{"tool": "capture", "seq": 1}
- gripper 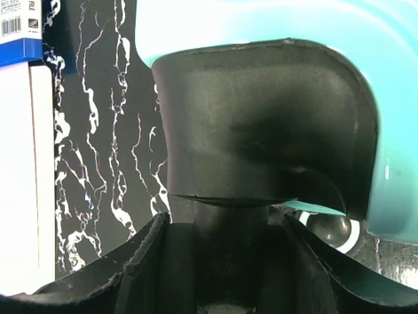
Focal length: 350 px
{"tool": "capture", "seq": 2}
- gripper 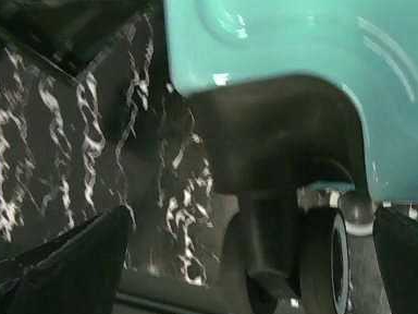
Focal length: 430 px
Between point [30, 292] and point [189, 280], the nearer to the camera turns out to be point [30, 292].
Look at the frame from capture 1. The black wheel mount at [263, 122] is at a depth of 10cm.
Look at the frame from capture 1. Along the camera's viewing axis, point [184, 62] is 10cm out.
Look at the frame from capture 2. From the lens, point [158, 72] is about 44cm away.
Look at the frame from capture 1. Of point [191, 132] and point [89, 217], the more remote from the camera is point [89, 217].
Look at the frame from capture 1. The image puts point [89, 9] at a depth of 42cm.
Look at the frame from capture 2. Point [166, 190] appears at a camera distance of 45cm.
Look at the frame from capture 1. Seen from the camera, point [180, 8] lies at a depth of 10cm.
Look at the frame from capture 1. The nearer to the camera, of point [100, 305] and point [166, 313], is point [100, 305].
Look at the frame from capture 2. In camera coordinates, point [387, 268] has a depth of 13cm.
